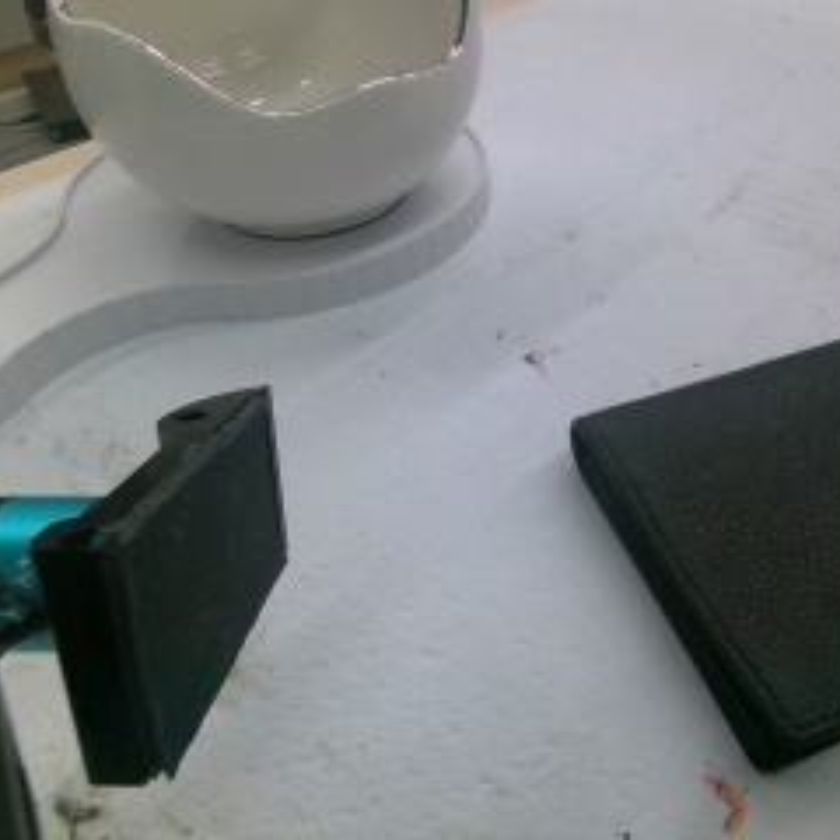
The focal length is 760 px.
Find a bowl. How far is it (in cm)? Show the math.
Position in the image: (323, 106)
Edge pixels: (85, 119), (463, 119)
Apparent span = 463 − 85 = 378 px
True span ≈ 11.8 cm
Distance = focal length × true span ÷ apparent span = 760 × 11.8 ÷ 378 = 23.7 cm
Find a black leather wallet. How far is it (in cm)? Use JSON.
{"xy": [736, 463], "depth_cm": 18.8}
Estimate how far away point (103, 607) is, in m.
0.064
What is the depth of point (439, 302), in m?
0.267
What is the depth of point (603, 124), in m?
0.373
